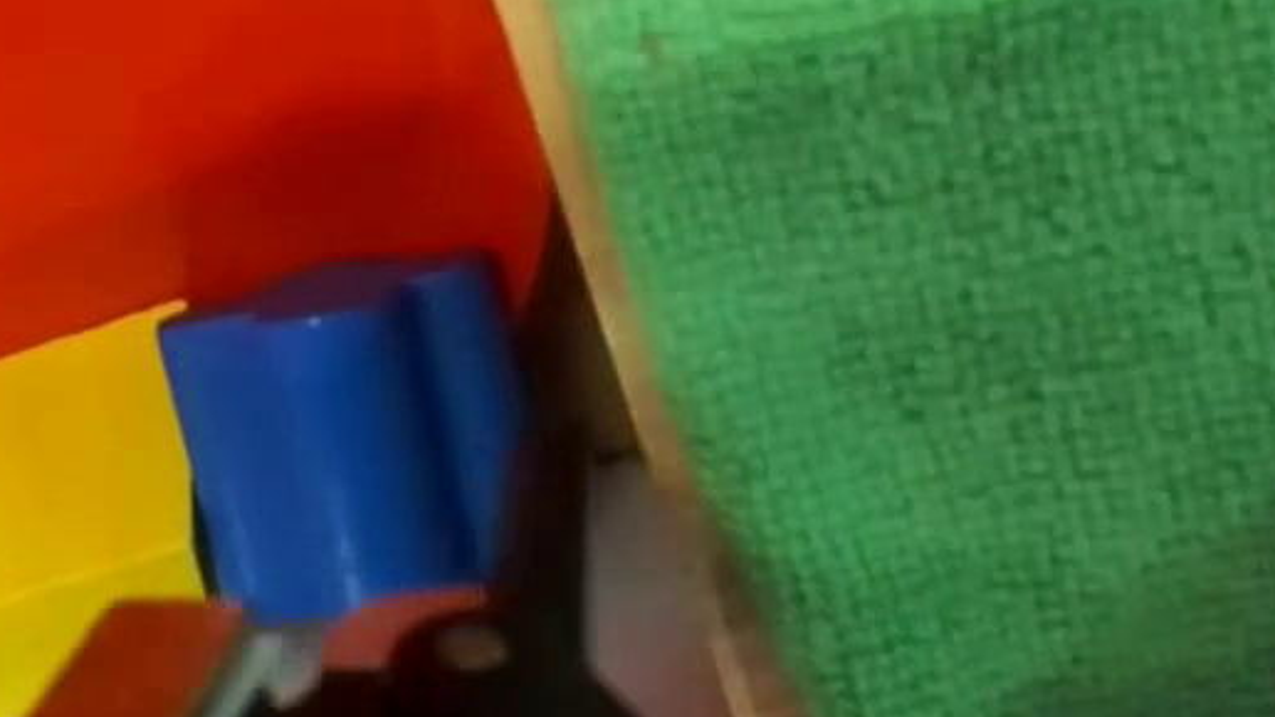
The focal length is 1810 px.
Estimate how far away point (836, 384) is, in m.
0.16
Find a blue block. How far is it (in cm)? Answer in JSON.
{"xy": [342, 377], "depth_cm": 22.5}
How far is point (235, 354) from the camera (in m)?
0.23
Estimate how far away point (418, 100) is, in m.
0.24
